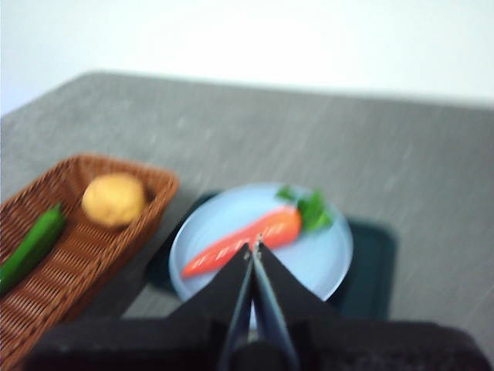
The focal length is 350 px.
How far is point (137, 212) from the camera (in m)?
0.421
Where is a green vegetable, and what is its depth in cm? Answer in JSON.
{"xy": [42, 236], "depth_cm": 41.0}
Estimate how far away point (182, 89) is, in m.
0.813
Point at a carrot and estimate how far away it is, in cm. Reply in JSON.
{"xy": [280, 226], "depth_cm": 38.9}
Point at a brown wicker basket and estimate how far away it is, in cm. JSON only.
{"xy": [89, 251], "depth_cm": 42.3}
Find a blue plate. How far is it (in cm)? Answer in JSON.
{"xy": [318, 258], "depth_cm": 38.8}
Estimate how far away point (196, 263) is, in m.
0.372
